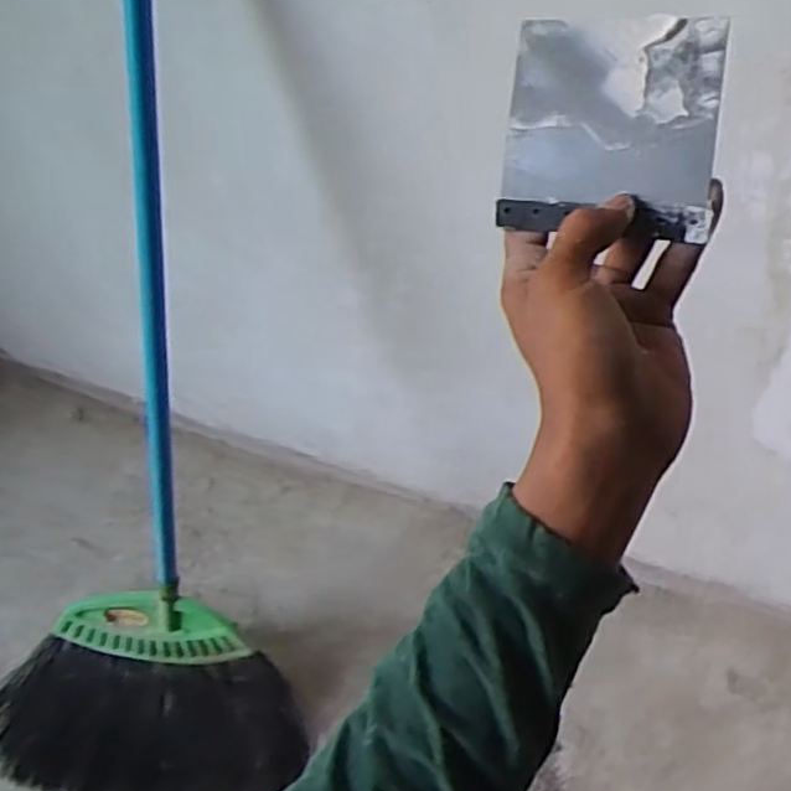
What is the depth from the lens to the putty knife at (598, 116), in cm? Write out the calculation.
Edge pixels: (507, 130), (718, 130)
True size parallel to the image plane ≈ 10.0 cm
Size in the image = 718 - 507 = 211 px
Focal length ≈ 790 px
Distance = focal length × true size / size in the image = 790 × 10.0 / 211 = 37.4 cm
